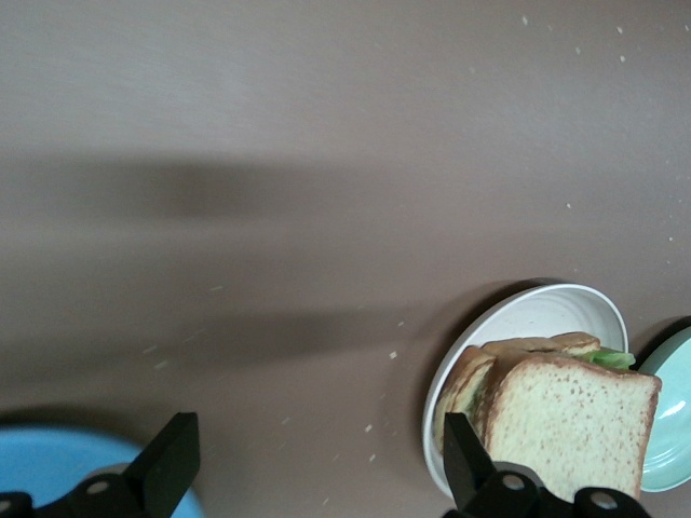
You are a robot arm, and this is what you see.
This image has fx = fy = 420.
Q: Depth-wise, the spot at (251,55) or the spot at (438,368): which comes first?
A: the spot at (251,55)
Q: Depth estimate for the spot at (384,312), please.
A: about 290 millimeters
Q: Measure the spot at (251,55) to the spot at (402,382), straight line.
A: about 238 millimeters
